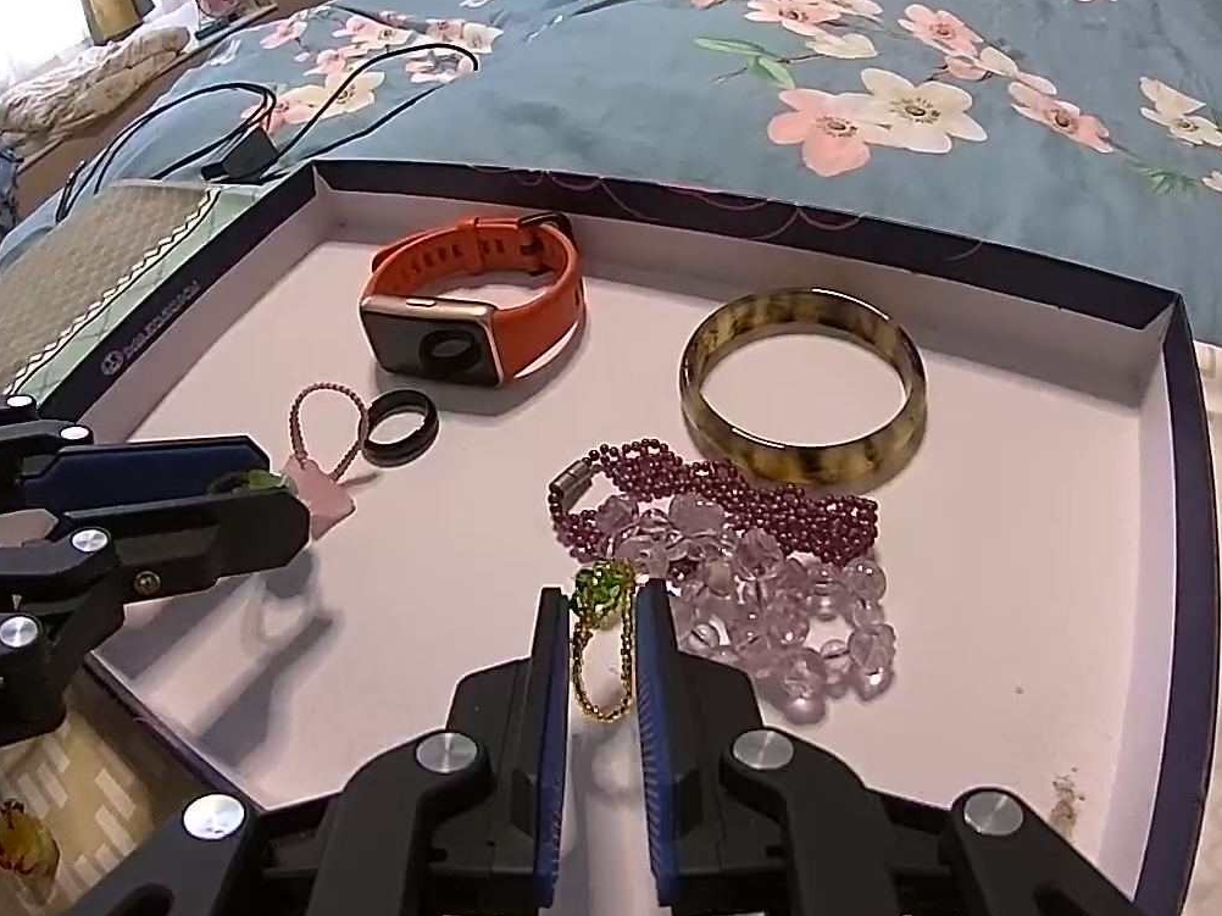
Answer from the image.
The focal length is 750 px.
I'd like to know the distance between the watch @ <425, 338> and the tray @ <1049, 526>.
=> The watch @ <425, 338> and the tray @ <1049, 526> are 16.3 centimetres apart.
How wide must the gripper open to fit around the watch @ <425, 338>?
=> A grasp on the watch @ <425, 338> requires a jaw opening of about 6.2 centimetres.
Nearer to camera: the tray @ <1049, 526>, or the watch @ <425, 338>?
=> Between the watch @ <425, 338> and the tray @ <1049, 526>, the nearer to the camera turns out to be the tray.
